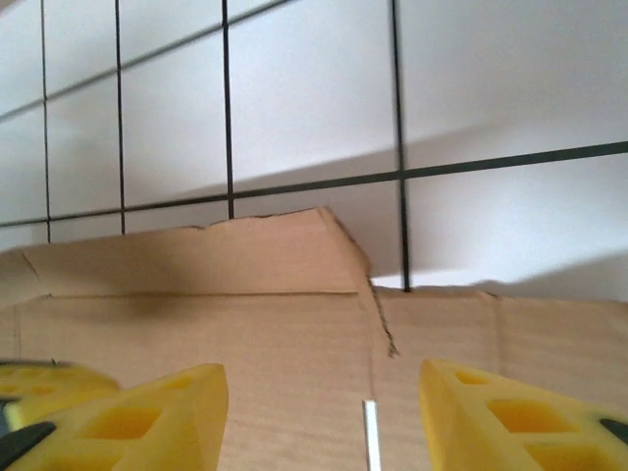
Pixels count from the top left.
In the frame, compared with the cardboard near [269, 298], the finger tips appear lower.
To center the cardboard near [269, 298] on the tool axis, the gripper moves 26 millimetres to the left and 49 millimetres down.
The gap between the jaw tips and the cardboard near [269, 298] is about 118 millimetres.
